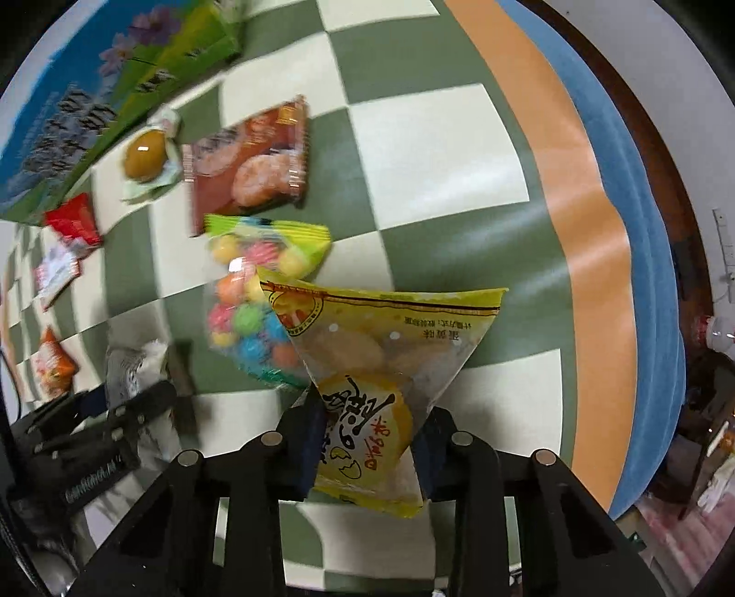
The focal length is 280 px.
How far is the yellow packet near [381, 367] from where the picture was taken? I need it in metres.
0.091 m.
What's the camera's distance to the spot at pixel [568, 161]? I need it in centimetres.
10.8 cm.
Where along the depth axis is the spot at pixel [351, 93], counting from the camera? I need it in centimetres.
12.2 cm.
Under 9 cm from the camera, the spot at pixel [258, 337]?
Nope.
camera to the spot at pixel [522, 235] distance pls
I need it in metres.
0.117 m.
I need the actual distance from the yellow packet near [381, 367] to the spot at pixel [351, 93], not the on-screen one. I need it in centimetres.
14.4 cm.
